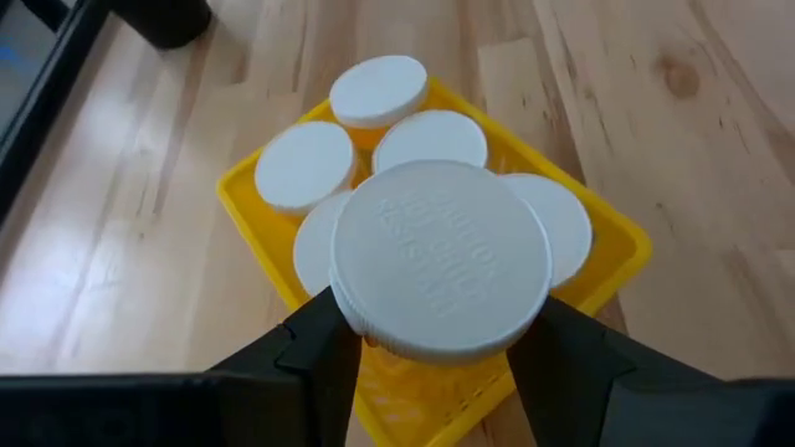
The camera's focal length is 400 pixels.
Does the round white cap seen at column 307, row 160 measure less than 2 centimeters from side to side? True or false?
false
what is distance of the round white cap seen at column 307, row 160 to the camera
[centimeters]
about 17 centimeters
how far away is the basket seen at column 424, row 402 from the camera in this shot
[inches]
about 5 inches
